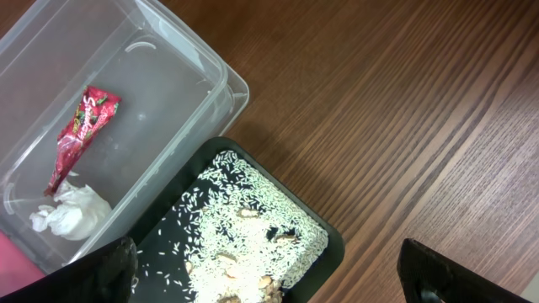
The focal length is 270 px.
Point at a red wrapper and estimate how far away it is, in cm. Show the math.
Location: (80, 134)
Edge pixels: (46, 195), (105, 92)
Span in pixels = √((105 − 46)² + (195 − 92)²) = 119 px
Physical span ≈ 13.4 cm
Depth = focal length × physical span ÷ span in pixels = 270 × 13.4 ÷ 119 = 30.4 cm
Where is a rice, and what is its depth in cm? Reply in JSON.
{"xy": [244, 220], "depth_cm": 31.7}
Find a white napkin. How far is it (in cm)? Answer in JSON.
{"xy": [72, 209], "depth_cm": 28.9}
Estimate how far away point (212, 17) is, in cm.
34.0
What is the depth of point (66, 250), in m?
0.320
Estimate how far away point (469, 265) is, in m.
0.304
